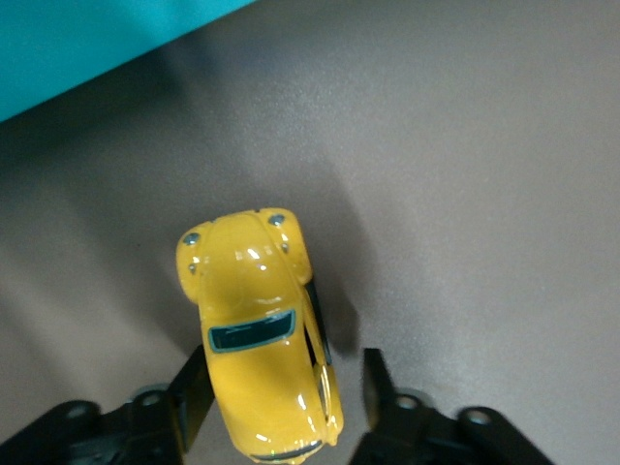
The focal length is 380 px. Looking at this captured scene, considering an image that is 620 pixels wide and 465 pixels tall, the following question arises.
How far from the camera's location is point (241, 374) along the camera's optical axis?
4.95 inches

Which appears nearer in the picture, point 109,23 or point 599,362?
point 109,23

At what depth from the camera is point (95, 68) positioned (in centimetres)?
13.4

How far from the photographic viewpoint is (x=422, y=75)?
14.2cm

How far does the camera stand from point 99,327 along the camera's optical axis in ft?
0.505

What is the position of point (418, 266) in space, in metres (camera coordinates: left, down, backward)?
(-0.044, 0.013, -0.158)

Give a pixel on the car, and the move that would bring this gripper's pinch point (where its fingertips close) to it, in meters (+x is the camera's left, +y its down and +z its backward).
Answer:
[254, 319], offset (0.010, -0.034, 0.036)

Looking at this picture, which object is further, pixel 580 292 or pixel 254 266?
pixel 580 292

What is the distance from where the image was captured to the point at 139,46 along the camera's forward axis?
134mm

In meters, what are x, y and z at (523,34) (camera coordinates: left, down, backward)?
(-0.080, -0.077, -0.141)

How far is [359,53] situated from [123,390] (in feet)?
0.553

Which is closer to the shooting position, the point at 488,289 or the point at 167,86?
the point at 167,86

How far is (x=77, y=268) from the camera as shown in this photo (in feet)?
0.487

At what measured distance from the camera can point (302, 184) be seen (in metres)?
0.148

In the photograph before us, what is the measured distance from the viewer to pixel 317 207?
0.150 meters

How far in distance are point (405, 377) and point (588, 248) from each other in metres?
0.097

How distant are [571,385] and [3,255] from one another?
251 mm

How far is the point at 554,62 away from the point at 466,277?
0.298 feet

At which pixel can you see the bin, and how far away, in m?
(78, 40), 0.121 m
